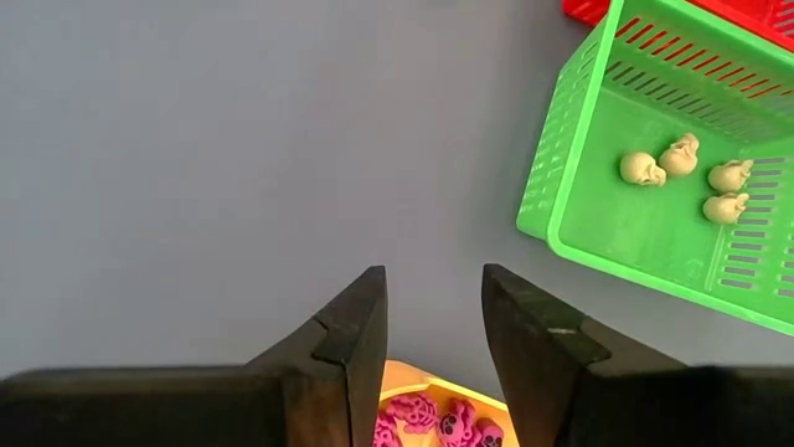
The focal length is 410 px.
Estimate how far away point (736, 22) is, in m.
0.165
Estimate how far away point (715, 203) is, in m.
0.216
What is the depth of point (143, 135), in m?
0.174
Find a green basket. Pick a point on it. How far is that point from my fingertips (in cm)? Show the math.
Where the fingertips would meet: pixel (432, 294), depth ≈ 10.9 cm
Green basket: pixel (671, 73), depth ≈ 19.2 cm
Forward = object depth - fingertip depth = 19.2 - 10.9 = 8.3 cm
Right of the fingertips ≈ 12.3 cm
Down from the fingertips ≈ -9.1 cm
Straight-line distance = √(forward² + right² + down²) = √(8.3² + 12.3² + (-9.1)²) = 17.4 cm
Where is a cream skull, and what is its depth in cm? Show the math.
Pixel: (640, 173)
Opposite edges: (620, 167), (663, 170)
Apparent span = √((663 - 620)² + (170 - 167)²) = 43 px
True span ≈ 2.1 cm
Depth = focal length × true span / apparent span = 410 × 2.1 / 43 = 20.0 cm
